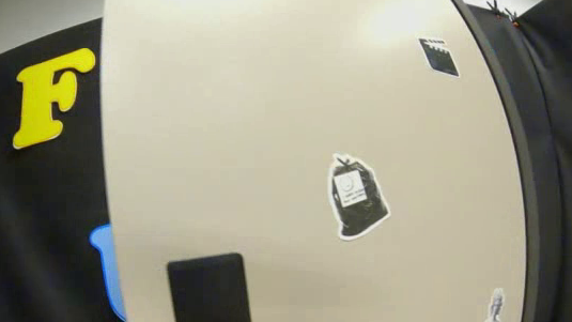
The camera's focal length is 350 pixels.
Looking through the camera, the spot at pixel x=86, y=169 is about 77.0 centimeters away.
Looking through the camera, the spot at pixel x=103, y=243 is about 72.4 centimeters away.
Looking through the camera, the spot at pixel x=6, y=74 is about 82.3 centimeters away.
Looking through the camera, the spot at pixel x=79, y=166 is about 77.0 centimeters away.
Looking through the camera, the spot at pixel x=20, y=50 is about 85.4 centimeters away.
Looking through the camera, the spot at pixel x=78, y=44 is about 87.0 centimeters away.
